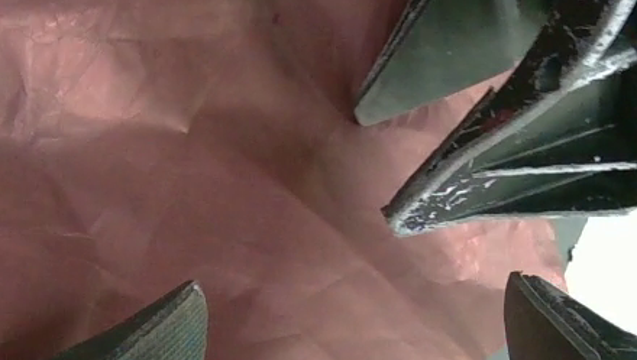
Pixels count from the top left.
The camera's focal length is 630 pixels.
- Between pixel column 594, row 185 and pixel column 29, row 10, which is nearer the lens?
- pixel column 29, row 10
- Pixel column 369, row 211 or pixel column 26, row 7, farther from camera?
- pixel column 369, row 211
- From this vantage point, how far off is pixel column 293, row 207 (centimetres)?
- about 21.6 centimetres
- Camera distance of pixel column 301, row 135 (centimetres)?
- about 21.9 centimetres
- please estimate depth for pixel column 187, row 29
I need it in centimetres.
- about 18.8 centimetres
